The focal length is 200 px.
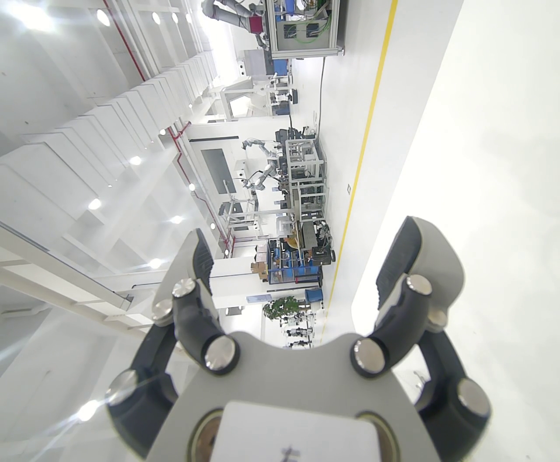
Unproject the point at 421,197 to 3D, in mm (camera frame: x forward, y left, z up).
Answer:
(336, -216, 33)

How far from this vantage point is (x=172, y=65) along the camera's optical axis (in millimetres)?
5527

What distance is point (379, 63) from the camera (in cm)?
173.5

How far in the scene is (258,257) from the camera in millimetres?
5669

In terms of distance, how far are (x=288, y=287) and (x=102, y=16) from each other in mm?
7368

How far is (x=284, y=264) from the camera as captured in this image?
18.417ft

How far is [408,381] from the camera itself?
41.0cm

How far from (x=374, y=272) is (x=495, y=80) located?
480 millimetres

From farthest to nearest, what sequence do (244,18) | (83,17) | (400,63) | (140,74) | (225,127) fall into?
(225,127), (140,74), (83,17), (244,18), (400,63)

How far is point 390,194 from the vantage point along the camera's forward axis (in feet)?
5.70

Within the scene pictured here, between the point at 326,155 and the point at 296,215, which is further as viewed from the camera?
the point at 296,215

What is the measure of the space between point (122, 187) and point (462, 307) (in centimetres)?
604.9

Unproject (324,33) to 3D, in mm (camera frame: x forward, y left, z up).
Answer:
(2384, -338, 2242)

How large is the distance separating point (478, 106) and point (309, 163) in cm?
393.3

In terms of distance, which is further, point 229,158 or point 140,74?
point 229,158

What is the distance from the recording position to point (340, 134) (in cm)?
298.5

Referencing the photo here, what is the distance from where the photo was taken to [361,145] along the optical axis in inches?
88.79

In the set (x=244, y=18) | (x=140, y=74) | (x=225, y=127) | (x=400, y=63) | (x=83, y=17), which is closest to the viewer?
(x=400, y=63)

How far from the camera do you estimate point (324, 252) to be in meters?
4.32

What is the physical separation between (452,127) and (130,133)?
547.9cm

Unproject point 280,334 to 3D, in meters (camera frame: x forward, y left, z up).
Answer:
(7.027, 0.584, -4.269)

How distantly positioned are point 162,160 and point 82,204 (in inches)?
87.21
